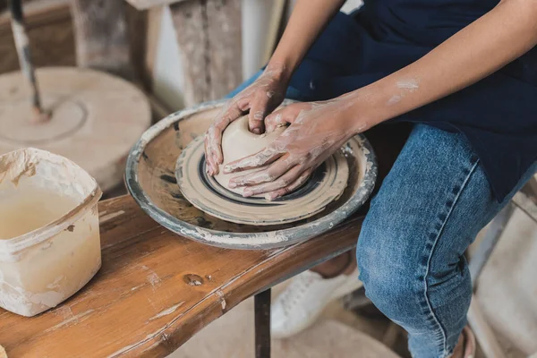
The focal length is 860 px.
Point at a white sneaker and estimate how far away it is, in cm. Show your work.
Pixel: (307, 301)
Edges: (270, 326), (357, 269)
Apparent size = √((357 - 270)² + (326 - 269)²) = 104 px
Real size ≈ 20.7 cm
Depth = focal length · real size / apparent size = 860 · 20.7 / 104 = 171.2 cm
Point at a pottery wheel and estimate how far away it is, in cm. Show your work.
Pixel: (211, 227)
Edges: (125, 172), (362, 204)
Apparent size = √((362 - 125)² + (204 - 172)²) = 239 px
Real size ≈ 34.8 cm
Depth = focal length · real size / apparent size = 860 · 34.8 / 239 = 125.2 cm
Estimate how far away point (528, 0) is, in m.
1.142
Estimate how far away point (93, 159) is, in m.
1.898
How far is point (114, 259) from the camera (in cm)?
120.2
